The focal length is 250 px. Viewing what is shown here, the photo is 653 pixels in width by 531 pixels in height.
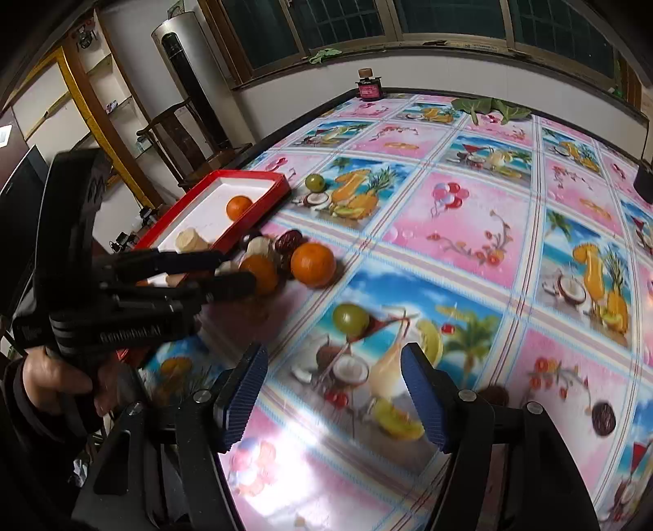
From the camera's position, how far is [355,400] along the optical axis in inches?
5.94

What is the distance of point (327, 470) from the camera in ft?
0.411

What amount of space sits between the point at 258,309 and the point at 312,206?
139 mm

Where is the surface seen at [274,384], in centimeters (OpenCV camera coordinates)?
(-4.3, 7.6, 17.0)

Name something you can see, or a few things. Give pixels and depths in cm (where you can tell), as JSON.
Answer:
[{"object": "grape", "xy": [350, 320], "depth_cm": 16.8}, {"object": "dark date", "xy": [603, 418]}, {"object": "tray", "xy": [241, 233], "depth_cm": 27.1}]

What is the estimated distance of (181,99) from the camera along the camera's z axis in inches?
50.99

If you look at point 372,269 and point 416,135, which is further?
point 416,135

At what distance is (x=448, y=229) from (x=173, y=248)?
369 millimetres

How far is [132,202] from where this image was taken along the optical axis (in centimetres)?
146.2

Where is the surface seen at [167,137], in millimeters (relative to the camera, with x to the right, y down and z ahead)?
(-1114, -969, 1210)

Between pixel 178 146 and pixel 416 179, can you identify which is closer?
pixel 416 179

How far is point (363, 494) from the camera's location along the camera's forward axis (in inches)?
4.35

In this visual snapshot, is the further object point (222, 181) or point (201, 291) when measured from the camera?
point (222, 181)

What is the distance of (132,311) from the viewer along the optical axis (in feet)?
0.303

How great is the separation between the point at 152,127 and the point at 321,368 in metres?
1.834

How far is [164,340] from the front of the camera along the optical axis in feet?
0.341

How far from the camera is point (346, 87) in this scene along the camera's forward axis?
1.186m

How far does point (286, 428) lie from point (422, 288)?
0.469 feet
